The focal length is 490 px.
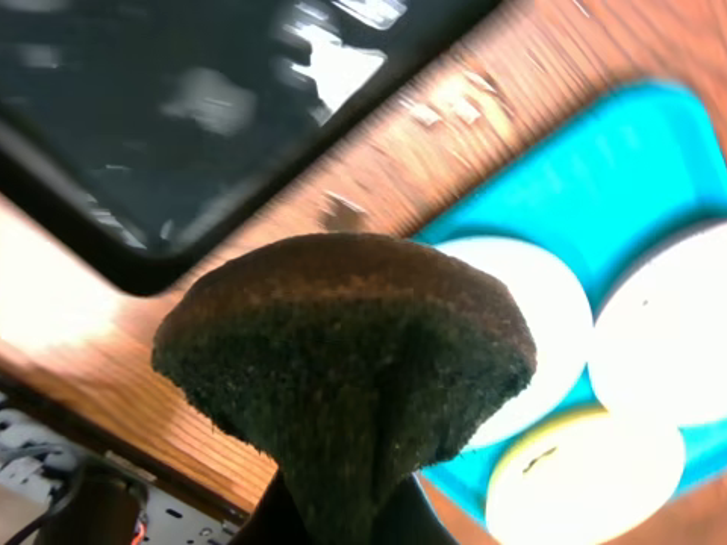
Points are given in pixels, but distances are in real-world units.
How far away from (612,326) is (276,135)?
287 millimetres

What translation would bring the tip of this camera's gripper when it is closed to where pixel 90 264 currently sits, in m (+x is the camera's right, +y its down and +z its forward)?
(-0.143, -0.038, 0.165)

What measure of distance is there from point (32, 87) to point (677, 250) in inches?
15.97

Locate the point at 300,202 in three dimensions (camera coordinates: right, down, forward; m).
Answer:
(-0.039, -0.043, 0.302)

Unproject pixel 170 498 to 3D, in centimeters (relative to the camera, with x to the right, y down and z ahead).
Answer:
(-15.4, 18.1, 38.3)

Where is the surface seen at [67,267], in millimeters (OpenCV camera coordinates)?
(-184, -3, 297)

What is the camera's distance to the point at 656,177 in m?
0.329

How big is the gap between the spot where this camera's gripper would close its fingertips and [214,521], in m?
0.375

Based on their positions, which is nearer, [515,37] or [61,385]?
[515,37]

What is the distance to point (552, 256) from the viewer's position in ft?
1.112

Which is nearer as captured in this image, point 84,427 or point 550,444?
point 84,427

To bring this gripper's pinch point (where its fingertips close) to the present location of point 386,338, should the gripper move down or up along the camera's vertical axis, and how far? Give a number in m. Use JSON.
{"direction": "up", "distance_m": 0.025}

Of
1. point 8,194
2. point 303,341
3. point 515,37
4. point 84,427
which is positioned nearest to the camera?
point 303,341

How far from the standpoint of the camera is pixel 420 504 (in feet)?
0.210

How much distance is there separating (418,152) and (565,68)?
0.096 m

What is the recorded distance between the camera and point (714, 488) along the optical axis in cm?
52.9

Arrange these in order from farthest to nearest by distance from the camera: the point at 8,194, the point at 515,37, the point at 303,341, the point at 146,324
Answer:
1. the point at 146,324
2. the point at 515,37
3. the point at 8,194
4. the point at 303,341

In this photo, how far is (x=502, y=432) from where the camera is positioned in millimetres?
408

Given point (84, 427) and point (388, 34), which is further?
point (84, 427)

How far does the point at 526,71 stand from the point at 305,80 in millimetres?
127

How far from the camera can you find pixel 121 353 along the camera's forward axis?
33.5 cm

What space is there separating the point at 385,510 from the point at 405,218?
0.872ft

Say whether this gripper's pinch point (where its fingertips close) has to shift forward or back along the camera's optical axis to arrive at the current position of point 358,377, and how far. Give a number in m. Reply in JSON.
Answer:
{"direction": "back", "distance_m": 0.029}

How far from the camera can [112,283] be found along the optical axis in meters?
0.264

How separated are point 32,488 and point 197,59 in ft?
1.047

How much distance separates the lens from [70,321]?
315 mm

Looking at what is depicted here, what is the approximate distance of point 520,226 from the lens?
13.01 inches
